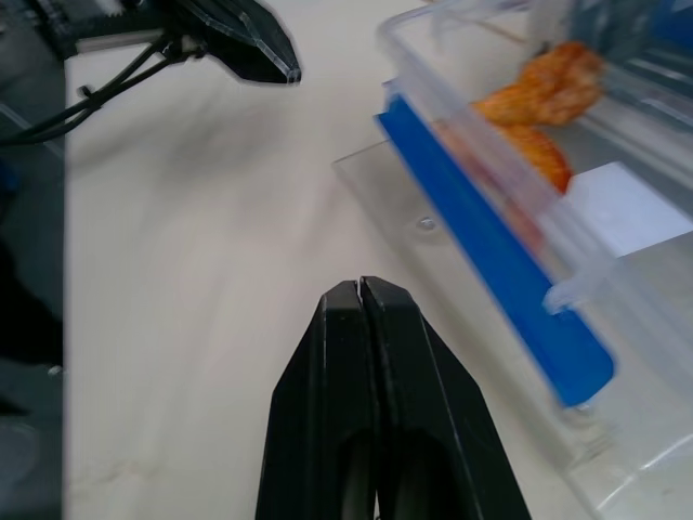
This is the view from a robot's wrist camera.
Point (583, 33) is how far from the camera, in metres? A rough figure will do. around 0.22 metres
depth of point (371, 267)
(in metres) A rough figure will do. around 0.22 metres
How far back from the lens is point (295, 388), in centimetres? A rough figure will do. around 6 centimetres
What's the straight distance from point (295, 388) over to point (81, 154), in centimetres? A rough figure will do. around 35 centimetres
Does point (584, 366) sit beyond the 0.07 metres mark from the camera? yes
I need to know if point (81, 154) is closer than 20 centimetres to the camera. no
